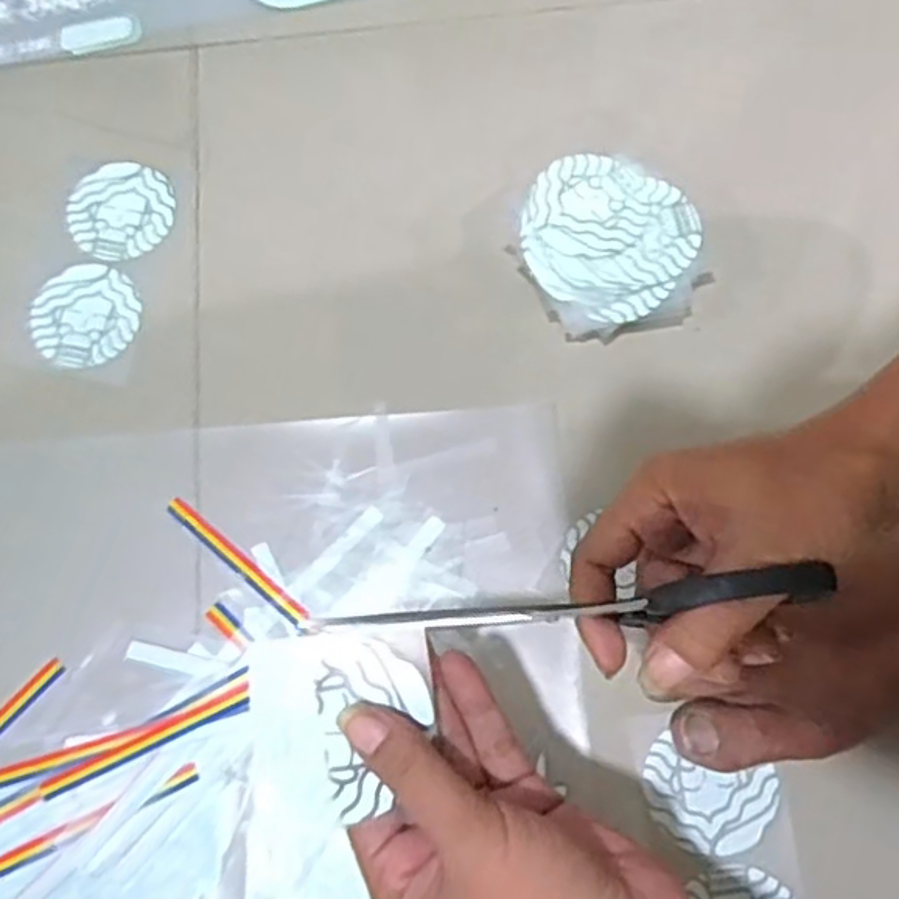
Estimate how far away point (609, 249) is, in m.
0.52
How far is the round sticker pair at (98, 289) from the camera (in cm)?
56.8
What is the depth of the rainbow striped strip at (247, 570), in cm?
51.5
